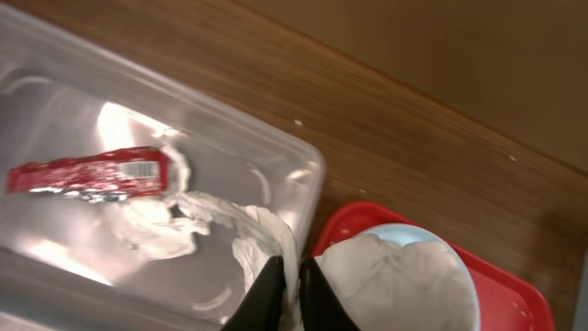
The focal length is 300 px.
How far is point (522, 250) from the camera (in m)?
0.369
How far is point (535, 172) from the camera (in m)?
0.391
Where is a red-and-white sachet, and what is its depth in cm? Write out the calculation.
Location: (92, 173)
Edge pixels: (86, 156), (92, 201)
Apparent size = sqrt((92 - 86)**2 + (201 - 156)**2) = 45 px
True size ~ 4.2 cm
Depth = focal length * true size / apparent size = 300 * 4.2 / 45 = 28.0 cm
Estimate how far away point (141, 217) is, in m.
0.272
